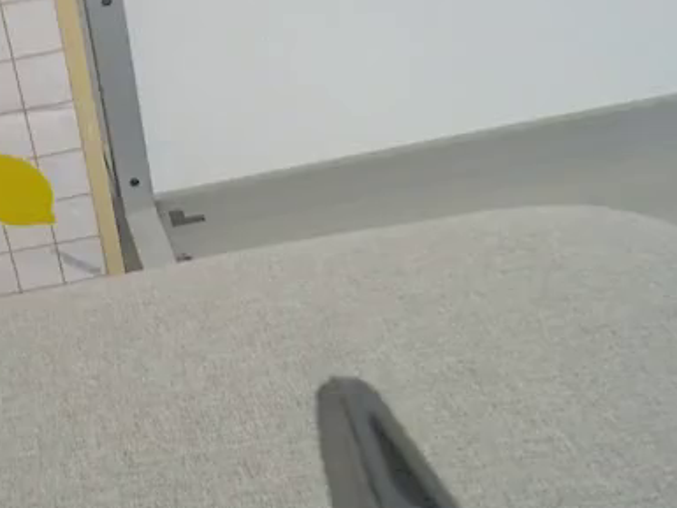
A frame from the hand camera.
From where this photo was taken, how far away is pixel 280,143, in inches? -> 44.8
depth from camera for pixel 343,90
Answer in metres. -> 1.133
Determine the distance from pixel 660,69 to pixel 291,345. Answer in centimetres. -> 103.7
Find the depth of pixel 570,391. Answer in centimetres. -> 33.4
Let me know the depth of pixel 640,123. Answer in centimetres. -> 137.5
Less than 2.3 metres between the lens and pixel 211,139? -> yes
